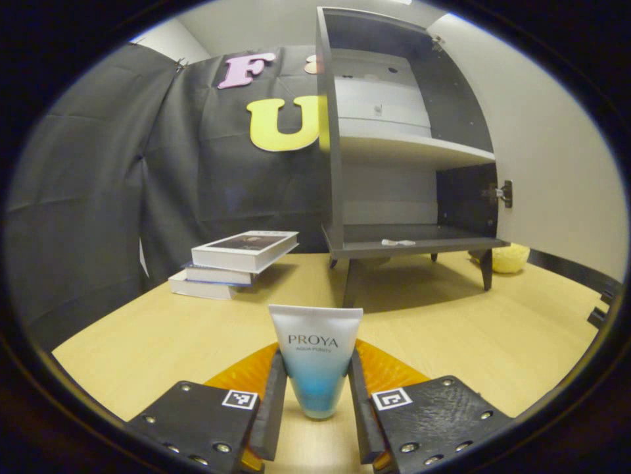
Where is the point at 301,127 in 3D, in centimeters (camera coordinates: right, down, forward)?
(-5.9, -52.1, 77.0)

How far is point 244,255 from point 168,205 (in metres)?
0.659

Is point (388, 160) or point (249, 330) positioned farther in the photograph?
point (388, 160)

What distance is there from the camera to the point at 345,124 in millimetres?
570

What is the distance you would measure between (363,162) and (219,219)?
60.9 centimetres

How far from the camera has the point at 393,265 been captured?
61.0 cm

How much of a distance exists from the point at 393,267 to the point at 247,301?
42.6 cm

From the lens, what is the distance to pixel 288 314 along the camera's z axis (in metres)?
0.111

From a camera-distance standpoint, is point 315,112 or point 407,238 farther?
point 315,112

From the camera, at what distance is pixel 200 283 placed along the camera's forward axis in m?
0.427

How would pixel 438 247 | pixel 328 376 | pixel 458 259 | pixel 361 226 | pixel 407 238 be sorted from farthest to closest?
pixel 458 259 > pixel 361 226 > pixel 407 238 > pixel 438 247 > pixel 328 376

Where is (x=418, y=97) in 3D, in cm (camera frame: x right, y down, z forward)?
(38.8, -60.2, 55.1)

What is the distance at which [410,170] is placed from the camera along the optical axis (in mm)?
585

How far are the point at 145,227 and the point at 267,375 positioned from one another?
98.0 centimetres

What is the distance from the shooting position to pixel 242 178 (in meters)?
0.781

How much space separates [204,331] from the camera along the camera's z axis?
30.0 cm

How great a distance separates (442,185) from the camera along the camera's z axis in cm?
55.8
